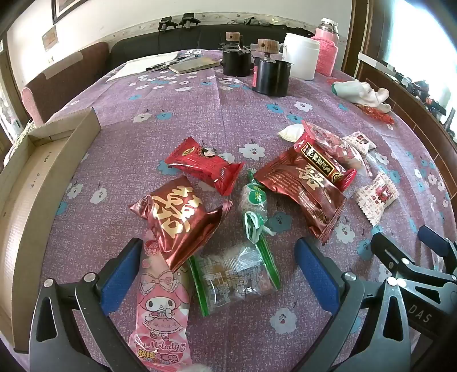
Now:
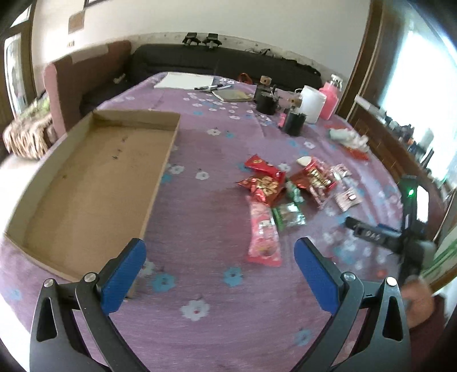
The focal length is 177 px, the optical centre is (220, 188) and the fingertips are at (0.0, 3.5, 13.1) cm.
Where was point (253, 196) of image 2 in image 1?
[153, 232]
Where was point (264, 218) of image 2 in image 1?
[158, 293]
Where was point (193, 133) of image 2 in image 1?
[115, 127]
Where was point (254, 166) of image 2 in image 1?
[180, 162]
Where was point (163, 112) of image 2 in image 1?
[79, 114]
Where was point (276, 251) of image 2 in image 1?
[179, 359]
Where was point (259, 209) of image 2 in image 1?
[153, 271]
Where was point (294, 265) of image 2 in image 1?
out of view
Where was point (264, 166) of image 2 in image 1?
[196, 158]
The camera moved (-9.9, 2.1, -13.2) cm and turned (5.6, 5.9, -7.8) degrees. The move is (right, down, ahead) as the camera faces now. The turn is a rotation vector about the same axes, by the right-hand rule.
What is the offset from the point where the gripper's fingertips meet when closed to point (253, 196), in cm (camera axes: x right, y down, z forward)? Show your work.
In image 1: (153, 232)
Lens distortion: small
With the camera's turn undone = (153, 232) rotated by (-5.6, -5.9, 7.8) degrees = (122, 242)
Parallax in x = 122 - 253 = -131 px
Pixels from centre = 122 - 220 = -98 px
Depth = (focal length × move right - pixels from centre × move ahead) / parallax = (177 × (-9.9) - (-98) × (-13.2)) / (-131) = (-1752.3 - 1293.6) / (-131) = -3045.9 / (-131) = 23.3 cm
Right of the camera = (x - centre x) × depth / focal length = (253 - 220) × 23.3 / 177 = 4.3 cm
Down from the camera = (y - centre y) × depth / focal length = (196 - 188) × 23.3 / 177 = 1.1 cm
Offset = (right, down, depth) - fingertips = (4.3, 1.1, 23.3) - (0.0, 3.5, 13.1) = (4.3, -2.4, 10.2) cm
Between the fingers? no
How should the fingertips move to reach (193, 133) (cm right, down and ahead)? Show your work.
In image 1: (115, 127)
Lens distortion: too large to triangulate
Depth by eye ≈ 32.1 cm
Right of the camera ≈ -5.1 cm
Down from the camera ≈ -10.4 cm
Offset = (right, down, depth) - fingertips = (-5.1, -10.4, 32.1) - (0.0, 3.5, 13.1) = (-5.1, -13.9, 19.0) cm
Between the fingers? no
